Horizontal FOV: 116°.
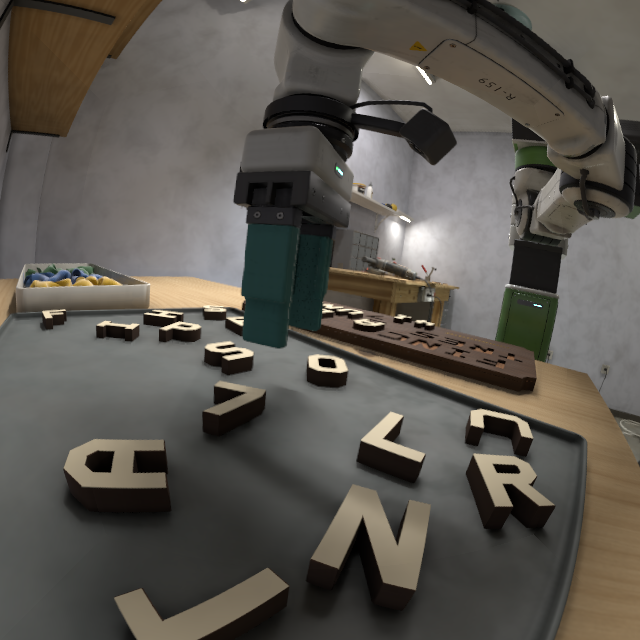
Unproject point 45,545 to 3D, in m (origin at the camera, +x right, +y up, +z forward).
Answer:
(-0.102, -0.084, 0.064)

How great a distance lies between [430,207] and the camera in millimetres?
3129

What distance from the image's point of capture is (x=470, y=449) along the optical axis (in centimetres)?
18.6

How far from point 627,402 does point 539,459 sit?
335.4 cm

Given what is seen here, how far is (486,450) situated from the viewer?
18.4 centimetres

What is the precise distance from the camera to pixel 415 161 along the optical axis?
3168mm

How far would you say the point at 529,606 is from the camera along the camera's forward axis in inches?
2.53

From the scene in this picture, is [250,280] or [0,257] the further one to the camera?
[0,257]

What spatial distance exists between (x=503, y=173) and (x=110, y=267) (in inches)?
131.36

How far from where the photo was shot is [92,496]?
90 millimetres

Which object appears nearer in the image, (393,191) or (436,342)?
(436,342)

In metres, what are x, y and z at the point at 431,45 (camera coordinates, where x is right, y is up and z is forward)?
(0.069, 0.171, 0.136)

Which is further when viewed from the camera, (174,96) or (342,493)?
(174,96)

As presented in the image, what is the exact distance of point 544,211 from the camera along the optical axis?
0.418 meters

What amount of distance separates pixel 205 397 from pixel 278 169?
0.165 meters

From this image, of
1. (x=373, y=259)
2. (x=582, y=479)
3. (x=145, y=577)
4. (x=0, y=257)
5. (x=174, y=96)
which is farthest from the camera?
(x=373, y=259)

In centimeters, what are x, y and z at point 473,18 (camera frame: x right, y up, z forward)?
(9.3, 18.4, 11.4)

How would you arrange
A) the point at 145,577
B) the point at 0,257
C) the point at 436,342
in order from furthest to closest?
the point at 0,257
the point at 436,342
the point at 145,577

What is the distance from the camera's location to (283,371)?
0.299 m

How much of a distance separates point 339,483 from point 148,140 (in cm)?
136.9

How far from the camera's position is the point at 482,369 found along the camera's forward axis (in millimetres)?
334

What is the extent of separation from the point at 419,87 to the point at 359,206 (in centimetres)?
125.1

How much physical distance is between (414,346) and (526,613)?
34.9 cm
